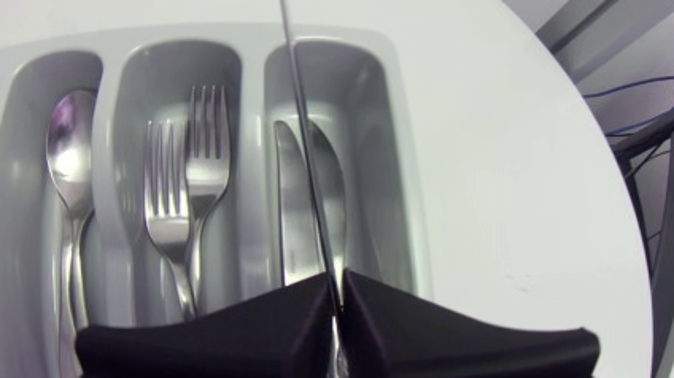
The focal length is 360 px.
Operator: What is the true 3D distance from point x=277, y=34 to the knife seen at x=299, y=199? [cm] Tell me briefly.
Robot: About 8.4 centimeters.
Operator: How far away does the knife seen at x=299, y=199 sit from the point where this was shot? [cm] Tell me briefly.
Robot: I'd say 18.9 centimeters.
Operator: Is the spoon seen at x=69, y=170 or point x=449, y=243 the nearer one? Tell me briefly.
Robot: The spoon seen at x=69, y=170 is closest.
